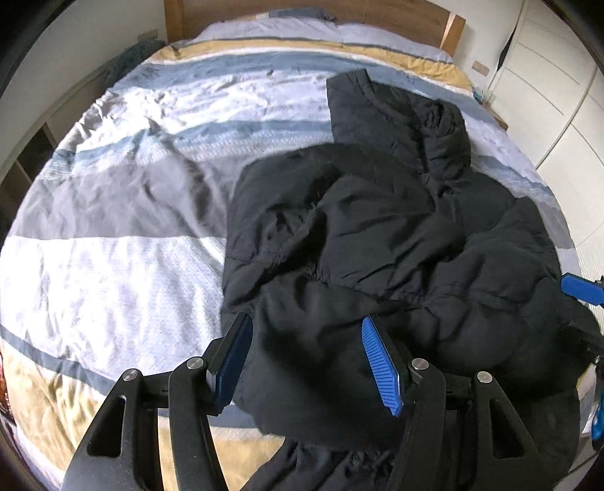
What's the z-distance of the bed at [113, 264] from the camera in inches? 9 inches
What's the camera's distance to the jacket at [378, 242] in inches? 6 inches
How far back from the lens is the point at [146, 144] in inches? 13 inches
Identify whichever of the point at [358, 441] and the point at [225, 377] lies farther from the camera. the point at [358, 441]
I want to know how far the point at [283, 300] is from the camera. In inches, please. 6 inches
